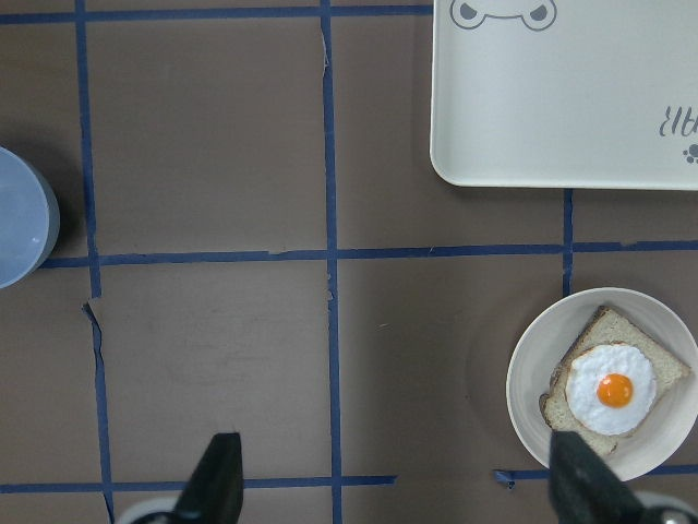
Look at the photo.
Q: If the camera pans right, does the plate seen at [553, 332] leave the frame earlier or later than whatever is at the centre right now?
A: later
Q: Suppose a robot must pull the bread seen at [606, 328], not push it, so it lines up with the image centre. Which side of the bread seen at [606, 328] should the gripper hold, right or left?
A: left
